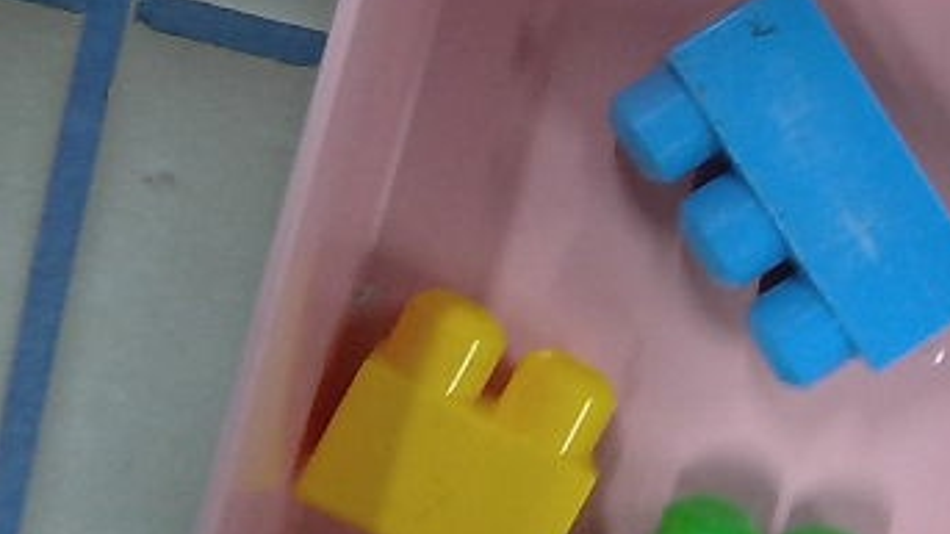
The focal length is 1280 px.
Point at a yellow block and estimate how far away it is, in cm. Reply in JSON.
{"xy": [469, 480], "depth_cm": 30.7}
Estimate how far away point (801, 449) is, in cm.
35.0
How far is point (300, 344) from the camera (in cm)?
26.6
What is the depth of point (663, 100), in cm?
30.9
